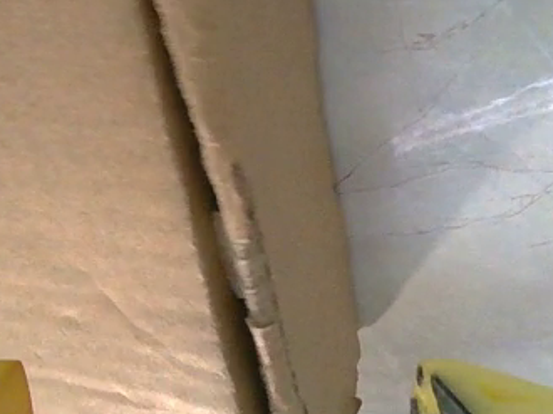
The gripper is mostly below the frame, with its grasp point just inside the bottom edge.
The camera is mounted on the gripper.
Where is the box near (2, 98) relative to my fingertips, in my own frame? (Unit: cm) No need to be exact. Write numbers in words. left five centimetres, then up two centimetres, then forward six centimetres
